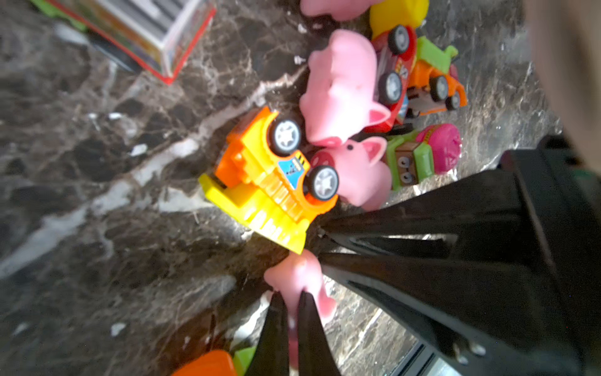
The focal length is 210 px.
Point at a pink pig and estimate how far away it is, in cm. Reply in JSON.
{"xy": [339, 107], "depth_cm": 8.1}
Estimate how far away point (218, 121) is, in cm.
8.6
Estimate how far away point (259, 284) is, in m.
0.107
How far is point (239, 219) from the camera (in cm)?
6.9
